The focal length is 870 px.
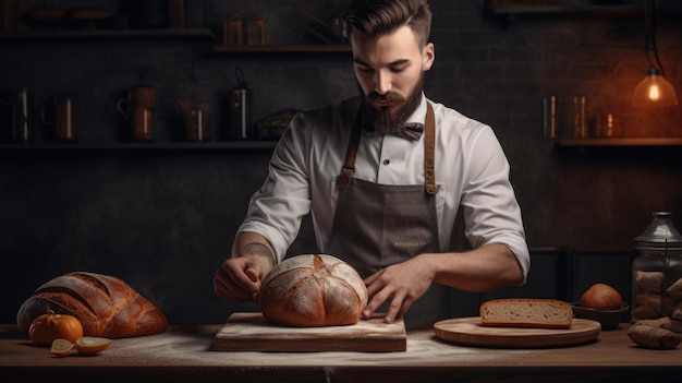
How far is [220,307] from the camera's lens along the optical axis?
14.8 ft

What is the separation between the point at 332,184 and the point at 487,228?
1.59 ft

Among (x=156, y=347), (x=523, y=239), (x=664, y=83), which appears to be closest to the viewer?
(x=156, y=347)

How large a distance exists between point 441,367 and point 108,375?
0.58 m

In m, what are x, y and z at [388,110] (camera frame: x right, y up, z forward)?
(0.13, 0.23, 2.43)

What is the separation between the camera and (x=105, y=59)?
4.48 metres

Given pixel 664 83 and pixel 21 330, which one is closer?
pixel 21 330

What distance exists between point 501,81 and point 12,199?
2.62m

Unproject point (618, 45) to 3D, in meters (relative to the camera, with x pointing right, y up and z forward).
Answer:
(1.41, 0.74, 4.41)

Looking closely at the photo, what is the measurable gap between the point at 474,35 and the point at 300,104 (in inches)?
37.7

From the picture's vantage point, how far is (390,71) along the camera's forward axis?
7.39 feet

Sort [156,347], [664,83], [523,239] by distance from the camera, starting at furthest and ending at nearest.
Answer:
[664,83] → [523,239] → [156,347]

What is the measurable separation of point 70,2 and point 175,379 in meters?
3.39

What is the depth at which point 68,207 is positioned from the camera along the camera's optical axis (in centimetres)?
453

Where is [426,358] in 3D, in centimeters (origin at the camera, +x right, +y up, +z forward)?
(16, -31, 159)

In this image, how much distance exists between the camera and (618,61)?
14.5 feet

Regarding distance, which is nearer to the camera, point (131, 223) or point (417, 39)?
point (417, 39)

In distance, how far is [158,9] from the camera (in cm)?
430

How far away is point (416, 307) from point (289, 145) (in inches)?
23.9

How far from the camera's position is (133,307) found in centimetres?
184

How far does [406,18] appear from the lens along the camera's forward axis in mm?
2260

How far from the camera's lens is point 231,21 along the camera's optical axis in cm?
434

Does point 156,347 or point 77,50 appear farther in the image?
point 77,50
